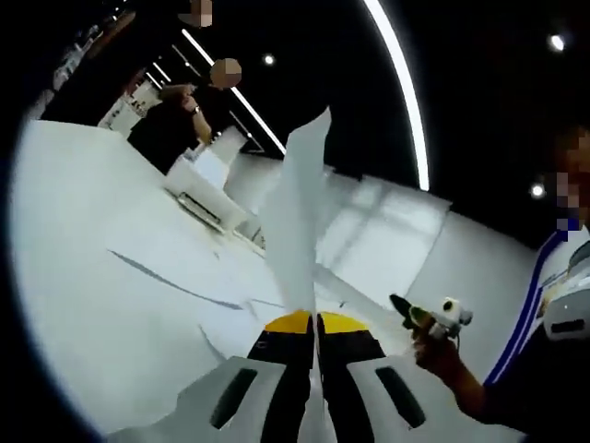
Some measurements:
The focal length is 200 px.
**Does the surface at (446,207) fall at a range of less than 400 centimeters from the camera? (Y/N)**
Y.

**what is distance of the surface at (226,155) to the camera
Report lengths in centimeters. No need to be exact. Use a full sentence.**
The z-distance from the camera to the surface at (226,155) is 510 centimeters.

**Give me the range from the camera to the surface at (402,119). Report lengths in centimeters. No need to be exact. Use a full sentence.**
The surface at (402,119) has a depth from the camera of 215 centimeters.

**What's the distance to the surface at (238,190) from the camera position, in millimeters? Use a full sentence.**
The range from the camera to the surface at (238,190) is 5076 millimeters.

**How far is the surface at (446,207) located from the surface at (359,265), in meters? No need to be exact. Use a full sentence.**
The distance separating the surface at (446,207) and the surface at (359,265) is roughly 1.61 meters.

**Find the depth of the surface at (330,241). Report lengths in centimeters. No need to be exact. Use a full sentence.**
The distance from the camera to the surface at (330,241) is 302 centimeters.

